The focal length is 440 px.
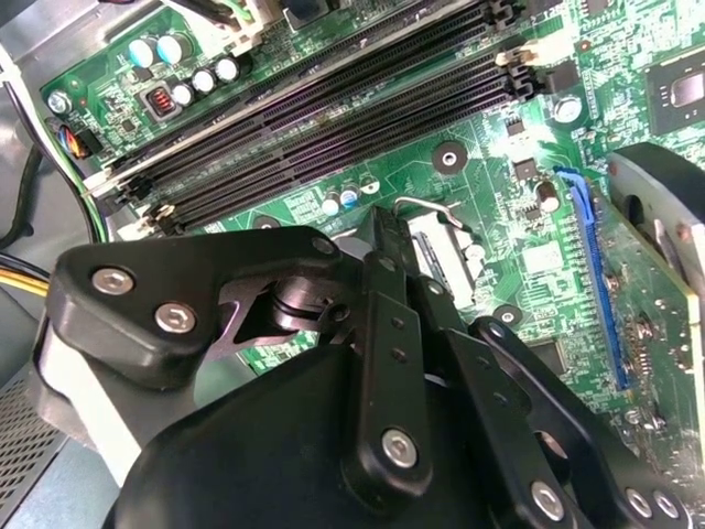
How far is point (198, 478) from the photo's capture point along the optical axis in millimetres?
54

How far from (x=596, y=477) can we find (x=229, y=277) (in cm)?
8.3

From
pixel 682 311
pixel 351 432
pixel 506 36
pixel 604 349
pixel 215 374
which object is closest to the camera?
pixel 351 432

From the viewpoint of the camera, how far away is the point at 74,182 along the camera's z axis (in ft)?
0.551

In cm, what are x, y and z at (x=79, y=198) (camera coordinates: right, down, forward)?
(-10.9, -2.5, 17.3)

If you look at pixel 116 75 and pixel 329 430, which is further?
pixel 116 75

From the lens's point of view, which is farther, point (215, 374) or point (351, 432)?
point (215, 374)

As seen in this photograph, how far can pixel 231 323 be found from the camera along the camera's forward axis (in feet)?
0.325

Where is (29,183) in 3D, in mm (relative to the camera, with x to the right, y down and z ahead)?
(-138, -34, 185)

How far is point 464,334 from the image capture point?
4.14 inches

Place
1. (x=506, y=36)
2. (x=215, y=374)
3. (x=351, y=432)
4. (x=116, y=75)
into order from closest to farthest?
(x=351, y=432) → (x=506, y=36) → (x=116, y=75) → (x=215, y=374)

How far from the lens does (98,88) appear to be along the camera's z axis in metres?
0.152

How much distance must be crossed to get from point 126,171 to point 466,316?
0.139 metres

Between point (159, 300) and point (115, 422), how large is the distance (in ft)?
0.067

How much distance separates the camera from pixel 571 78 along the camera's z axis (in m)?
0.115

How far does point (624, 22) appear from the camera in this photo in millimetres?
122

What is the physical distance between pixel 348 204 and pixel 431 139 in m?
0.036

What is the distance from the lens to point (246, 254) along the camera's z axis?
98mm

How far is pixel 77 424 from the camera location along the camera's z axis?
81 mm

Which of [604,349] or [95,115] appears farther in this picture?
[604,349]

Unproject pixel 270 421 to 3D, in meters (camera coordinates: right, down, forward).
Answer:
(-0.012, 0.024, 0.066)

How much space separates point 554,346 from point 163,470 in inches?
6.92

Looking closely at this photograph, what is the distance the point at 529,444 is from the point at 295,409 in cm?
4.2
